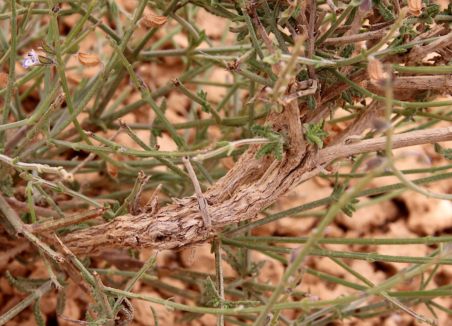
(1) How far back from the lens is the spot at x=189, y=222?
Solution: 192 millimetres
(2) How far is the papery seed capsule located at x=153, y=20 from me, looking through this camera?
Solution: 203 millimetres
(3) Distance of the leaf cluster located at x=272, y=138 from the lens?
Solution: 183 millimetres
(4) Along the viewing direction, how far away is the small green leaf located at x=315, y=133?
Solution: 184 millimetres
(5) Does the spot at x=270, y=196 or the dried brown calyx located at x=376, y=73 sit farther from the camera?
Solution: The spot at x=270, y=196
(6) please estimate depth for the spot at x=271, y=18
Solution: 184 millimetres
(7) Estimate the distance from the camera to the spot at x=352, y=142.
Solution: 193 millimetres
